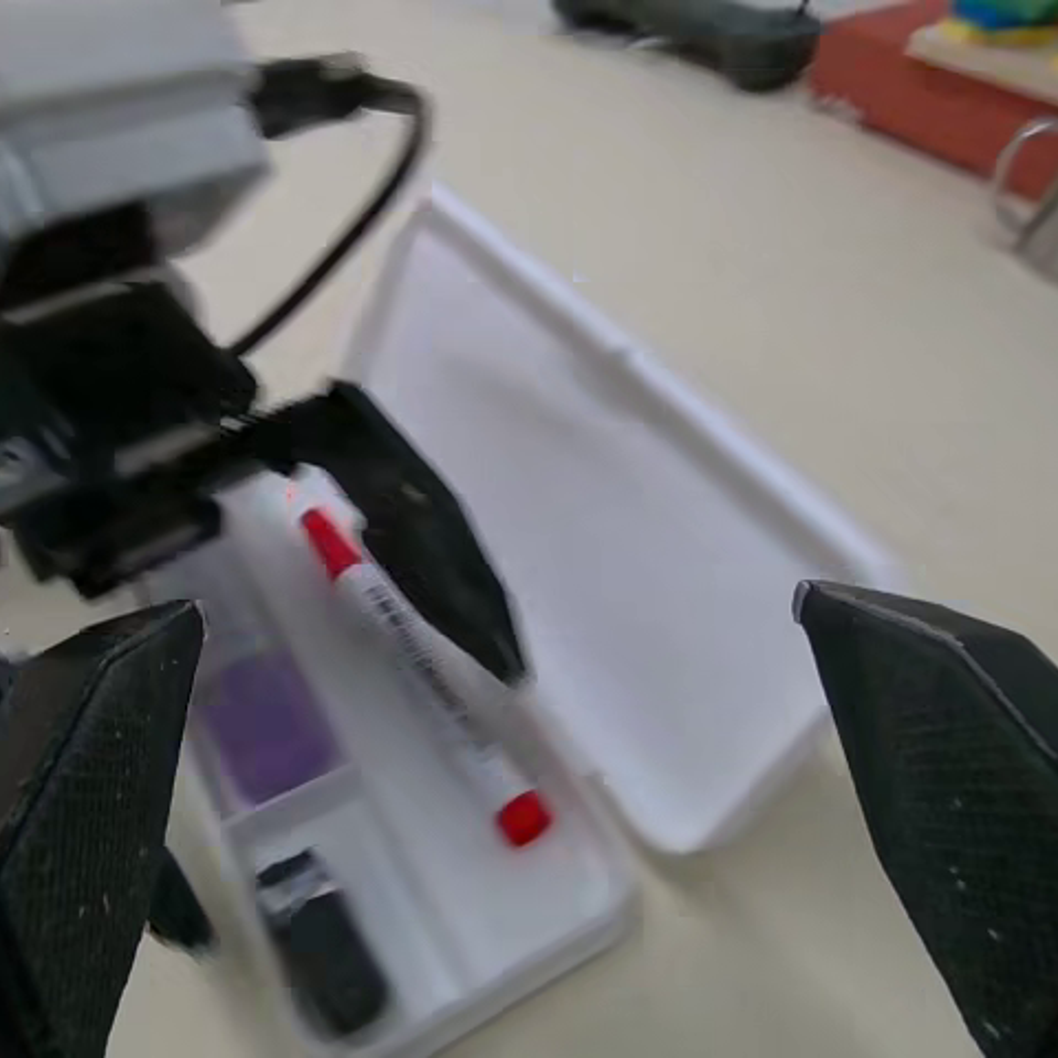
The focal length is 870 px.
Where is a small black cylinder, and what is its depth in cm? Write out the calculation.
Location: (327, 946)
Opposite edges: (285, 962), (356, 927)
Size in pixels = √((356 - 285)² + (962 - 927)²) = 79 px
Physical size ≈ 1.8 cm
Distance from the camera = focal length · physical size / size in pixels = 870 · 1.8 / 79 = 19.8 cm
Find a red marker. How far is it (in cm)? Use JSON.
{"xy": [415, 668], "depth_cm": 25.2}
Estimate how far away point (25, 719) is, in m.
0.07
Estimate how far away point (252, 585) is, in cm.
27.2
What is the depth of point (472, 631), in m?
0.18
